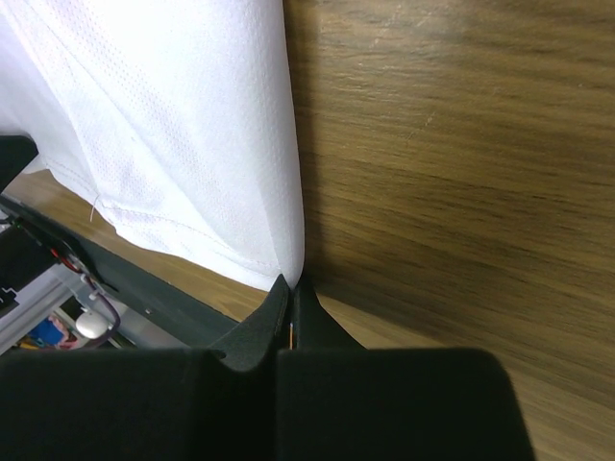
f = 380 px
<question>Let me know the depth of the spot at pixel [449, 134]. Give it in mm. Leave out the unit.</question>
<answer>73</answer>
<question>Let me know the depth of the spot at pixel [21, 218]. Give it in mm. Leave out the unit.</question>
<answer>421</answer>
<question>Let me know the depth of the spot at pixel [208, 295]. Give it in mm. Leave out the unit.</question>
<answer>240</answer>
